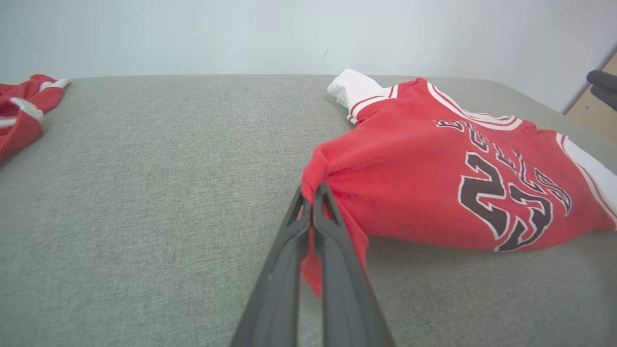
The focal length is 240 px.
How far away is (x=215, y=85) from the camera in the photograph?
1.105ft

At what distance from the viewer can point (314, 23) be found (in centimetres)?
52.6

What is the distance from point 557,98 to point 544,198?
48.22 inches

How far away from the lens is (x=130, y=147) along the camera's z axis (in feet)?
0.709

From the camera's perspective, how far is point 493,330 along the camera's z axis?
15.0 cm

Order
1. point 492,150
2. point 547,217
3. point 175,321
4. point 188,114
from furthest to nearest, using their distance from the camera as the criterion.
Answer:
1. point 188,114
2. point 492,150
3. point 547,217
4. point 175,321

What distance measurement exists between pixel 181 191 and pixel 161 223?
0.031 m

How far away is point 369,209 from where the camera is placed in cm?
13.6

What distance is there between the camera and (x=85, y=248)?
149 mm

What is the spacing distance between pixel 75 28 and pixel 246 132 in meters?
0.459

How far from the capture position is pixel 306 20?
0.517 m

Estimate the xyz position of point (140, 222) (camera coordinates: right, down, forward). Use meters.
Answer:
(-0.121, 0.029, 0.166)

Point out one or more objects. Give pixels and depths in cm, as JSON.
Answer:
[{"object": "garment", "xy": [434, 159], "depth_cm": 17.1}]

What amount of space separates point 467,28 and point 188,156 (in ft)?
2.673

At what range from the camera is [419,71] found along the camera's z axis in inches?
26.81

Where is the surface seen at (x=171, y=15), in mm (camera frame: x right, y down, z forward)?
(-264, -325, 440)

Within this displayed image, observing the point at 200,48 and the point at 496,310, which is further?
the point at 200,48

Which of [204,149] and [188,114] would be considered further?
[188,114]
